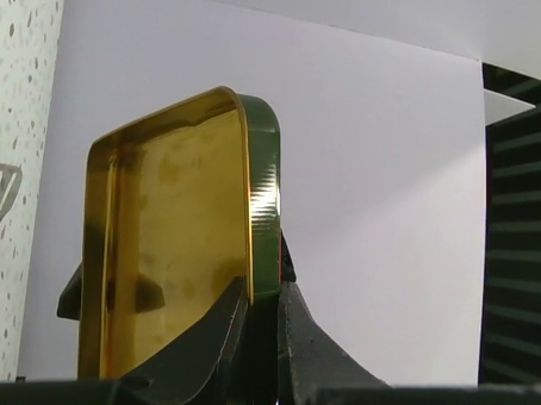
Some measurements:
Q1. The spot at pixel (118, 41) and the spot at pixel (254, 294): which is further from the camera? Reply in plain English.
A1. I'd go with the spot at pixel (118, 41).

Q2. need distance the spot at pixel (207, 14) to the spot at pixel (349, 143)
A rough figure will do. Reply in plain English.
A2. I get 38 cm.

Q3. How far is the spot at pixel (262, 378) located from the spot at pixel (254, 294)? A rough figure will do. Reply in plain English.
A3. ~2 cm

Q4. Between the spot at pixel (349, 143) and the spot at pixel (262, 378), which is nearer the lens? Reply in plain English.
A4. The spot at pixel (262, 378).

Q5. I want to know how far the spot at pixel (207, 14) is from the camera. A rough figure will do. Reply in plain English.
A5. I'd estimate 92 cm.

